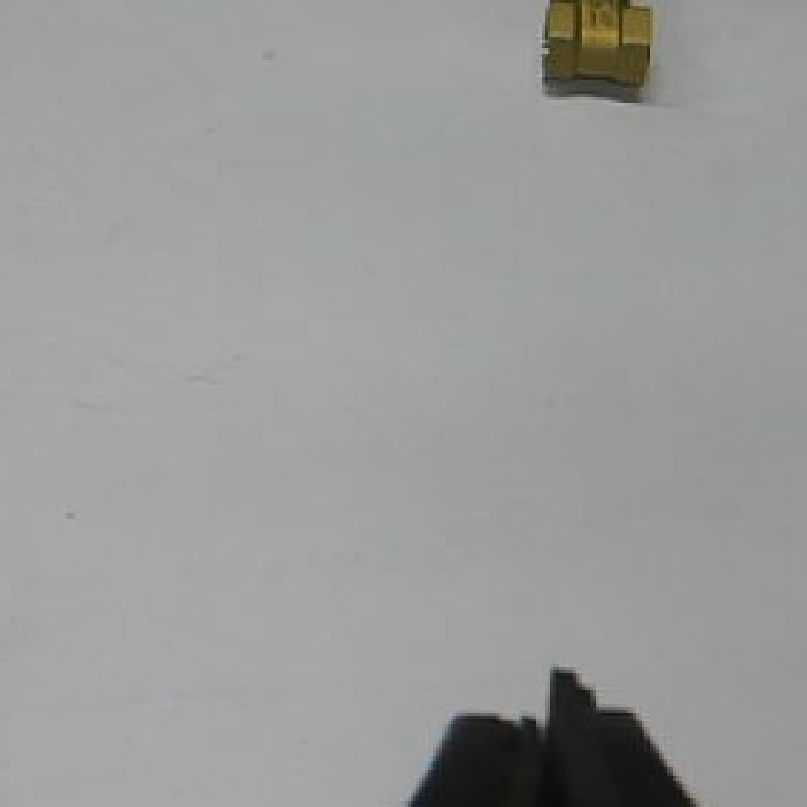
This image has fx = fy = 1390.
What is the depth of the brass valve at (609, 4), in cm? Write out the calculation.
Real size ~ 3.0 cm
Edge pixels: (553, 0), (647, 7)
Apparent size = sqrt((647 - 553)**2 + (7 - 0)**2) = 94 px
Depth = focal length * real size / apparent size = 1390 * 3.0 / 94 = 44.4 cm
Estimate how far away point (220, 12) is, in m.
0.466
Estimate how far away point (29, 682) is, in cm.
33.1
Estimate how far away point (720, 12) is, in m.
0.492
